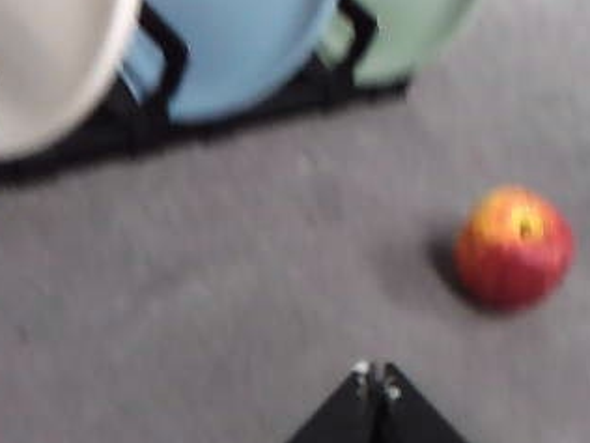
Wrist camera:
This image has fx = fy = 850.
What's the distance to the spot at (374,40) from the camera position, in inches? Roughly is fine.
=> 25 inches
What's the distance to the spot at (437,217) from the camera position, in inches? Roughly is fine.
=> 23 inches
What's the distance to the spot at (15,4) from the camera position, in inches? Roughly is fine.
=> 19 inches
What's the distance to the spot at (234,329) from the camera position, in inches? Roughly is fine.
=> 18 inches
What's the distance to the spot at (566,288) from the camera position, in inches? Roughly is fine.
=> 22 inches
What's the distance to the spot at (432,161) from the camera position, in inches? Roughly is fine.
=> 25 inches
